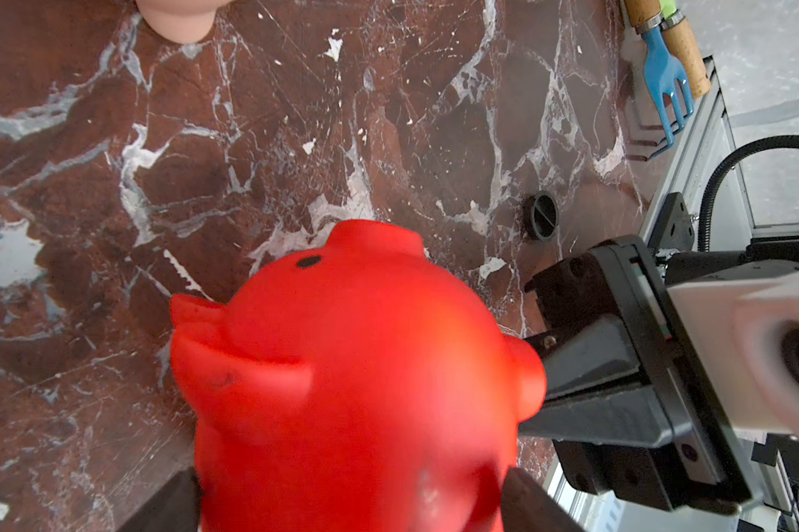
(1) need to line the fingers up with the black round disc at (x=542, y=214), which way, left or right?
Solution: right
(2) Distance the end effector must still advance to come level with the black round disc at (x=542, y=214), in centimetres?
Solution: 19.7
